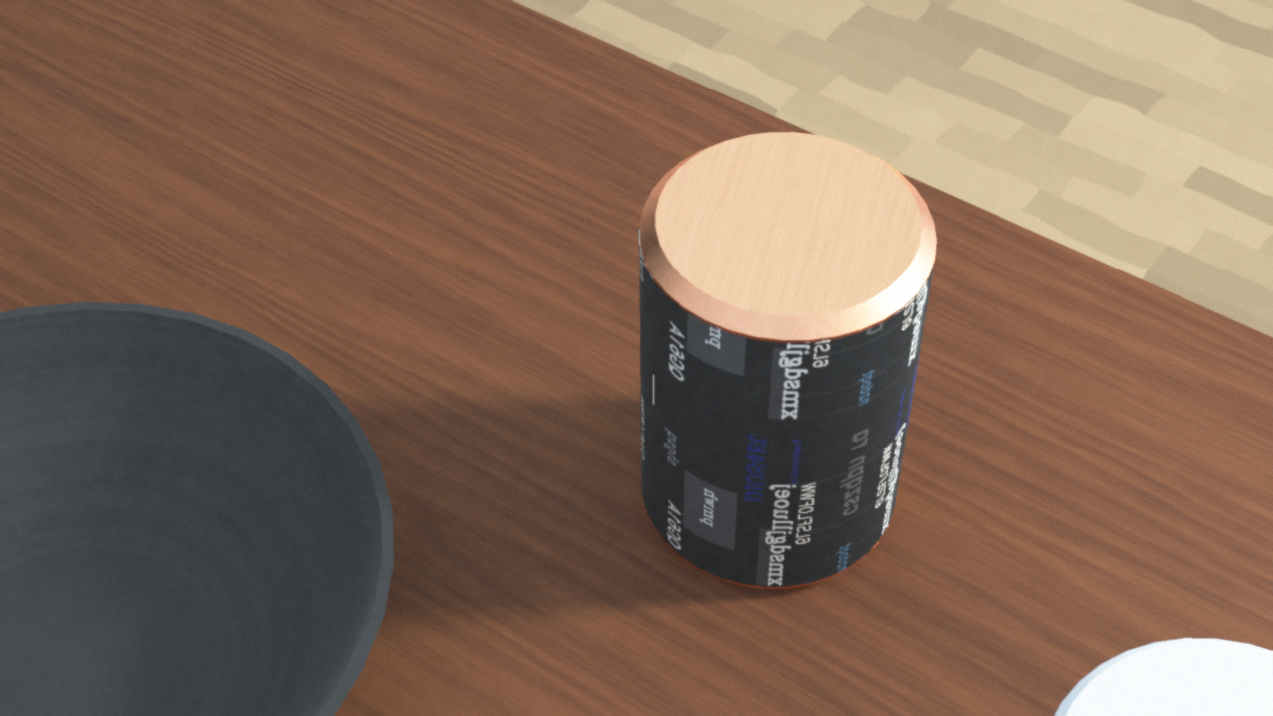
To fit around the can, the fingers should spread 7.1 centimetres.
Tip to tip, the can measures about 12.6 centimetres.
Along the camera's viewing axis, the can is 43.4 centimetres out.
